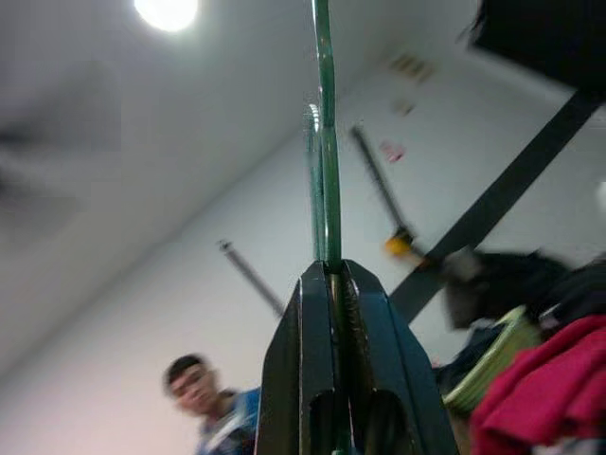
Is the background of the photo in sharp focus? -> No, the background is blurred.
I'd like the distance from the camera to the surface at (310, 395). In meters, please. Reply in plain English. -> Estimated at 0.065 meters.
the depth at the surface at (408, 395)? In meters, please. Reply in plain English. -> Close to 0.065 meters.
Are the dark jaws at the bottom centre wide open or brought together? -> The jaws are brought together.
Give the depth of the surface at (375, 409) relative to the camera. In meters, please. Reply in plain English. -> Maybe 0.064 meters.
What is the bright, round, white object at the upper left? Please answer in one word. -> Light
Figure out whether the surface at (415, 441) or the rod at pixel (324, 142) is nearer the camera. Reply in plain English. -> The surface at (415, 441), it seems.
